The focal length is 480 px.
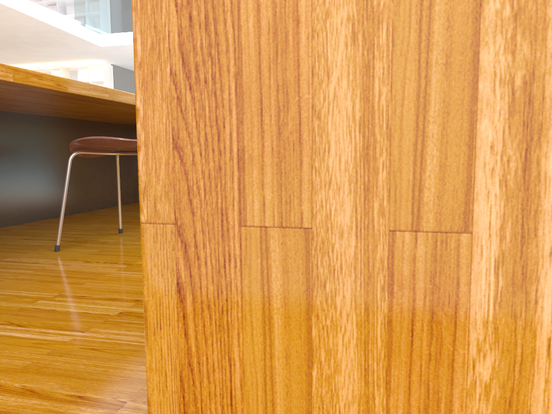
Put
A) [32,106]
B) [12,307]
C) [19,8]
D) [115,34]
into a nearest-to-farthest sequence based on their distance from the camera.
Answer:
[12,307]
[32,106]
[19,8]
[115,34]

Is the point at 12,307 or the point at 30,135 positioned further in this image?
the point at 30,135

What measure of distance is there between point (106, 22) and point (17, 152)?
7338 millimetres

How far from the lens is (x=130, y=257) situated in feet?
5.21

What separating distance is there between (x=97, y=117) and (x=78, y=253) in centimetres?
127

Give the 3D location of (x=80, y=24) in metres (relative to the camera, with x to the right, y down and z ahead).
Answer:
(-3.62, -3.37, 8.82)

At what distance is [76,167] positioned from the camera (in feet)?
9.25

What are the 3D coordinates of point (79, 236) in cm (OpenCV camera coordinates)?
(-83, 12, 203)

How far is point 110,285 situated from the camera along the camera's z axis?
4.09ft

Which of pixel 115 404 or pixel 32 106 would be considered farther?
pixel 32 106

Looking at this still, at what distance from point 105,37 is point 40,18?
1.41 meters

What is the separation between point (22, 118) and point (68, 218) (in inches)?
22.4

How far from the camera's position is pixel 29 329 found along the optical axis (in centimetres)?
94

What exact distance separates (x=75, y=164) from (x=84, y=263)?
4.88ft

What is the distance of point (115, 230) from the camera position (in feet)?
7.17

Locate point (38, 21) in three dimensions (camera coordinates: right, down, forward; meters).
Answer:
(-3.71, -2.89, 7.47)

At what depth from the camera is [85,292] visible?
118cm

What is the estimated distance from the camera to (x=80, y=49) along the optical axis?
8.93m

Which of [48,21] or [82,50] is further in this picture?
[82,50]

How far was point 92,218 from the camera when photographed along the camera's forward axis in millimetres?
2633

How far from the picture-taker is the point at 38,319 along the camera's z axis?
3.26 ft

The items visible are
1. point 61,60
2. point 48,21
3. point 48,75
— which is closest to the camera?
point 48,75

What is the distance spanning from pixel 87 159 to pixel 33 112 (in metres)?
0.55
